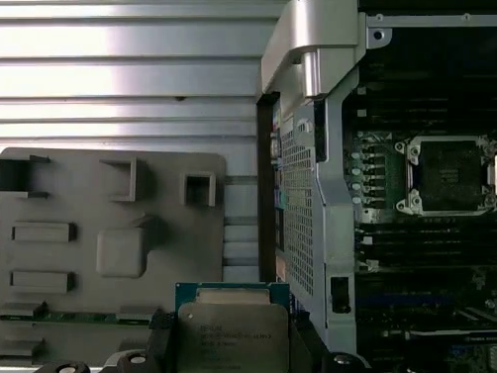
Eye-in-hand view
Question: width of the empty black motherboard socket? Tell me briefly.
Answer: I'd put it at 6.4 cm.

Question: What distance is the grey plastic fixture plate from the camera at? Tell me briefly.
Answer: It's about 23.9 cm away.

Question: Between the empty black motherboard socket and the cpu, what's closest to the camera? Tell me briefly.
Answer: The cpu is nearer.

